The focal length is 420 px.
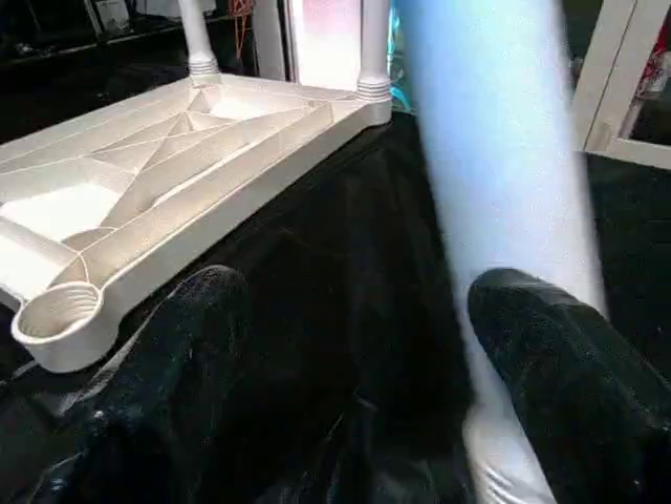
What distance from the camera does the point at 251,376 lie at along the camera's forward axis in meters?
0.282

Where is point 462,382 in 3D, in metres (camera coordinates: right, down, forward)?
(0.084, 0.084, 0.281)

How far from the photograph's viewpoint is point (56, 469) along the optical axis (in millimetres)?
51

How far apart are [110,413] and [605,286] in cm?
40.3

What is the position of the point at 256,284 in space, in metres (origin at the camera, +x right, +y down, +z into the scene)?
(-0.069, 0.022, 0.356)

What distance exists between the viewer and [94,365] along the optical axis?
290 millimetres

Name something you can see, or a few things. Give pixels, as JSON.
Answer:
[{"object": "white tabletop", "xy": [157, 158]}]

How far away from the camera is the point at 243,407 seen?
264 mm

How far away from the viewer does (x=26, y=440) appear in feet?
0.807

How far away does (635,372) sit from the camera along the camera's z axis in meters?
0.065

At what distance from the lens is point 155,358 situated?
69 mm

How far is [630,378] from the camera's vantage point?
0.064m

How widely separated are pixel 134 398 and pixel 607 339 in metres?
0.077
